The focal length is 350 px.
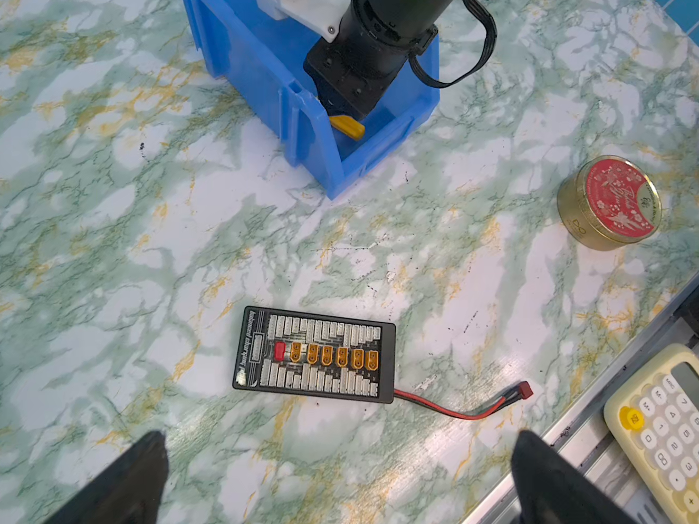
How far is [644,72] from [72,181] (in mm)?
758

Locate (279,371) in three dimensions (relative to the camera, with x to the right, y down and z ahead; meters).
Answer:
(-0.062, 0.091, 0.316)

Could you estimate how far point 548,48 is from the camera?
0.507m

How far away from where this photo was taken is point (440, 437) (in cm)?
34.7

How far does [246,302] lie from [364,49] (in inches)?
9.10

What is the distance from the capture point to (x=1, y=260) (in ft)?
1.012

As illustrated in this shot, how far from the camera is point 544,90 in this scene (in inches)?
19.05

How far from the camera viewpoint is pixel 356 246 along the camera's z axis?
0.378 m

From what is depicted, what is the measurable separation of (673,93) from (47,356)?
83.3 centimetres

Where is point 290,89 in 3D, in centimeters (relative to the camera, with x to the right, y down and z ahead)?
(-4.7, -13.0, 27.9)

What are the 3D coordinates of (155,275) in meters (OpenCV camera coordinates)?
(-0.186, 0.012, 0.331)

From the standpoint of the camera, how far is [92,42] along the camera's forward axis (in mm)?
375

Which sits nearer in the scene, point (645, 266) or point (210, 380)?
point (210, 380)

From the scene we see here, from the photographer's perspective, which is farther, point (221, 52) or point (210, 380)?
point (221, 52)

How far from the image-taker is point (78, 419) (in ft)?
0.961

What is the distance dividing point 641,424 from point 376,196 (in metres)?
0.328

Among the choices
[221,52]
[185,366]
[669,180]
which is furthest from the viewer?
[669,180]

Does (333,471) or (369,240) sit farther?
(369,240)

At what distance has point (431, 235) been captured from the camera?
39.7 cm

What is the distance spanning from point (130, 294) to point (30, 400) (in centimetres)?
10.8

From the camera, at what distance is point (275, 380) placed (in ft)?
1.031

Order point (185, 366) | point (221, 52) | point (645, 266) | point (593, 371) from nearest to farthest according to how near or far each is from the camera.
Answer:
point (185, 366) < point (221, 52) < point (593, 371) < point (645, 266)

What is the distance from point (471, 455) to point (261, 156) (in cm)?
35.3
